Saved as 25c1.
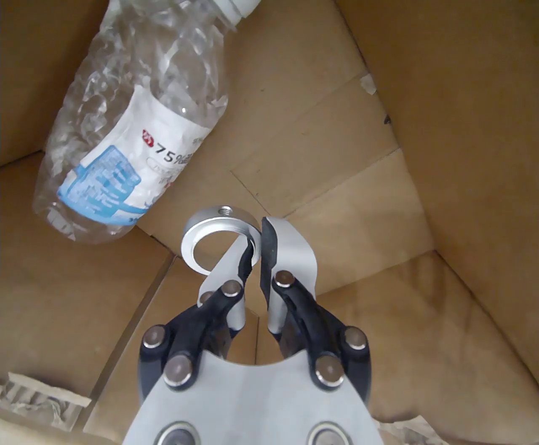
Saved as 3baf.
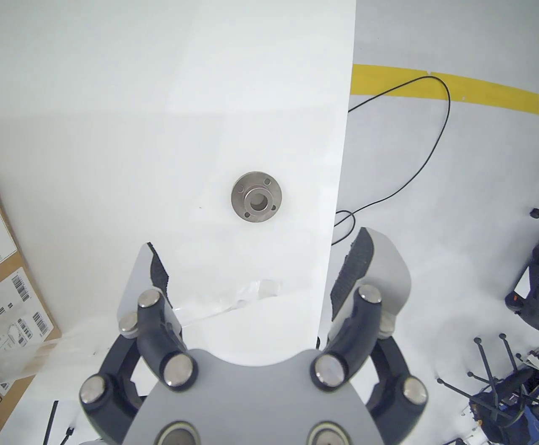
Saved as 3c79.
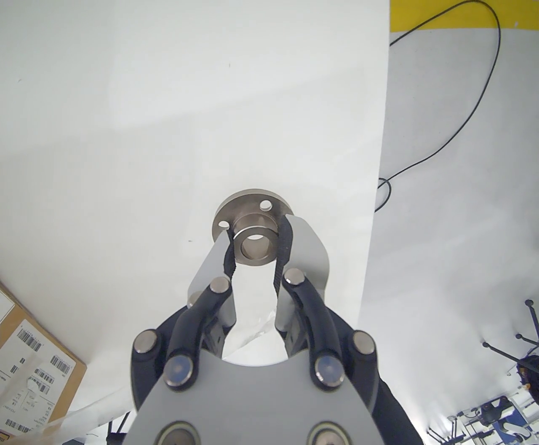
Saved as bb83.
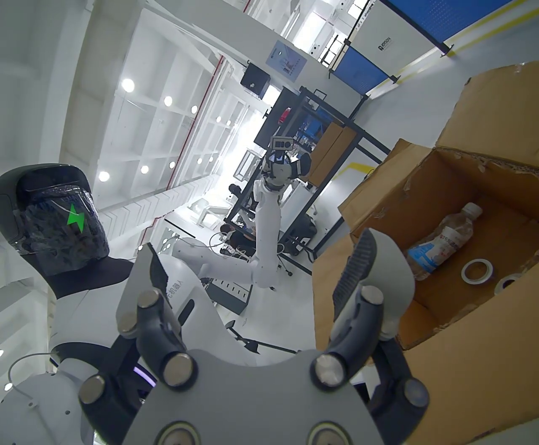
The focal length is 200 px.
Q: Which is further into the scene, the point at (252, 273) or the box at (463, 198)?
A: The point at (252, 273)
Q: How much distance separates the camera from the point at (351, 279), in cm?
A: 8 cm
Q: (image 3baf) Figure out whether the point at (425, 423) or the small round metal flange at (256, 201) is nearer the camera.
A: The small round metal flange at (256, 201)
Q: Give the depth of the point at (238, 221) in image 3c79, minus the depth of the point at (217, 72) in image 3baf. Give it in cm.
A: -5 cm
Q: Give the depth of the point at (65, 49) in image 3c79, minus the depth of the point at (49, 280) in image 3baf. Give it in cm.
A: -13 cm
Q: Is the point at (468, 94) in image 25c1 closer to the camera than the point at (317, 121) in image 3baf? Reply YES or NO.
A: YES
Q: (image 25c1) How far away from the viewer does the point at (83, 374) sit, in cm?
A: 12 cm
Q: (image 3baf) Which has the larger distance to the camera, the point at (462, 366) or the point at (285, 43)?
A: The point at (462, 366)
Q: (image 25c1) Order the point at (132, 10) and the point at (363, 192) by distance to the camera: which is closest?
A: The point at (132, 10)
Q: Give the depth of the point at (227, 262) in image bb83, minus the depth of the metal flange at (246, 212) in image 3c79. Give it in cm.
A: 57 cm
